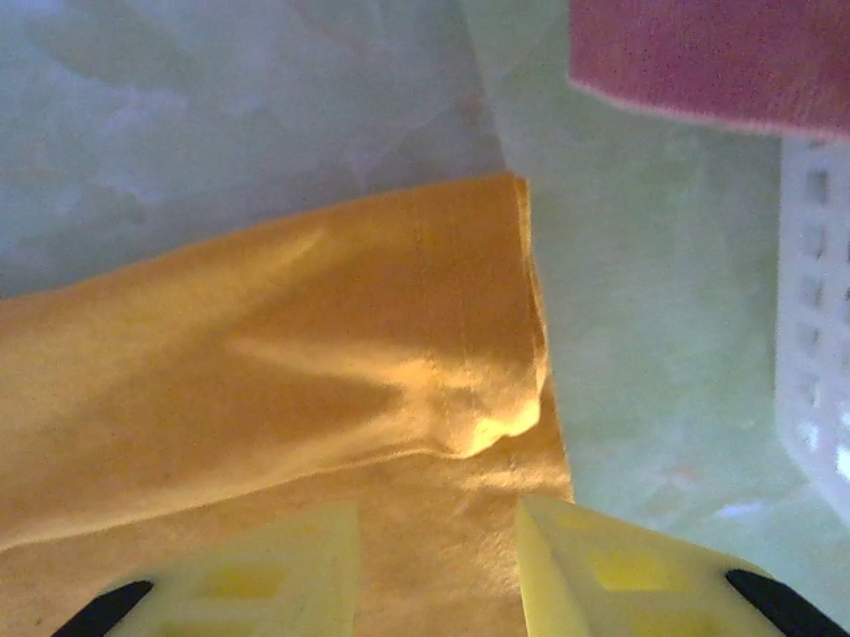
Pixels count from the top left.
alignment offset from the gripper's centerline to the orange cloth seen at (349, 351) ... Left 0.7 inches; up 0.8 inches
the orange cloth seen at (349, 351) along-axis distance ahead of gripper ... 1.0 inches
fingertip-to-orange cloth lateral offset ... Left 0.7 inches
